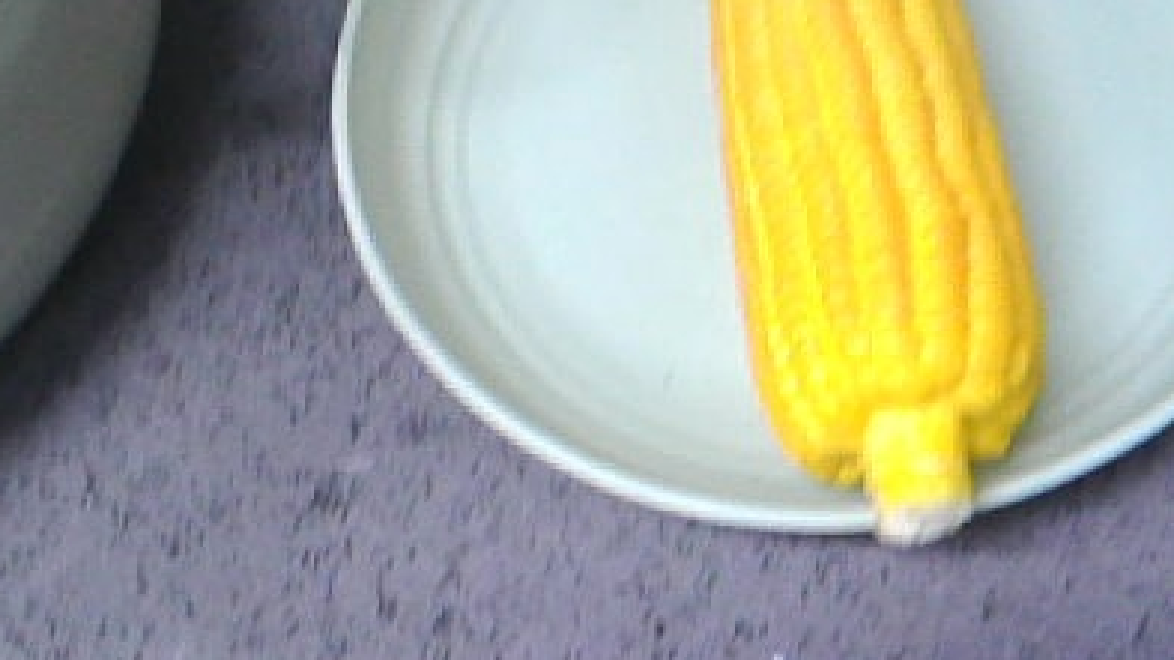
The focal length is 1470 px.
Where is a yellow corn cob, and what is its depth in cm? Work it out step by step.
Position in the image: (897, 332)
Opposite edges: (728, 165), (994, 125)
Span in the image = √((994 - 728)² + (165 - 125)²) = 269 px
Actual span ≈ 4.6 cm
Distance from the camera = focal length × actual span / span in the image = 1470 × 4.6 / 269 = 25.1 cm
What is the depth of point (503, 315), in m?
0.28
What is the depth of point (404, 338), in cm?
29.5
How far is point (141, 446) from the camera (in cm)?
29.2
